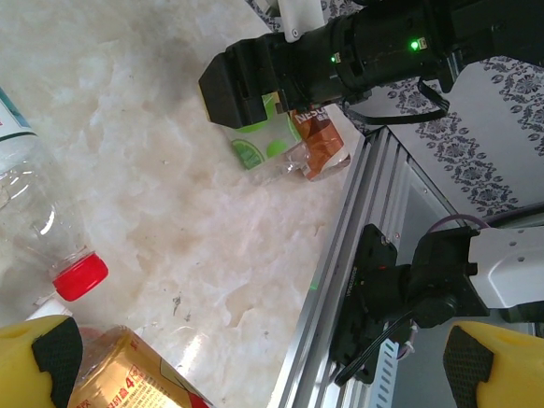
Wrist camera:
How far would I have to move to get from the spot at pixel (293, 37) to the spot at pixel (340, 288) in a straight line in centimetres? Answer in JSON.
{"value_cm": 28.8}
I want to know how far the spot at pixel (222, 347) is from the camera. Measure in centimetres. Answer in JSON.
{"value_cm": 32.4}
Tell me how far into the scene the amber red-label bottle seen at (125, 391) sits, measured from the camera. Measure in centimetres. Answer in JSON.
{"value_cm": 20.5}
The spot at pixel (110, 254) or the spot at pixel (340, 288): which one is nearer the camera? Answer in JSON.
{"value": "spot at pixel (110, 254)"}
Is the gap between the camera and the spot at pixel (293, 37) smaller than 10 cm? Answer in JSON.
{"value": false}
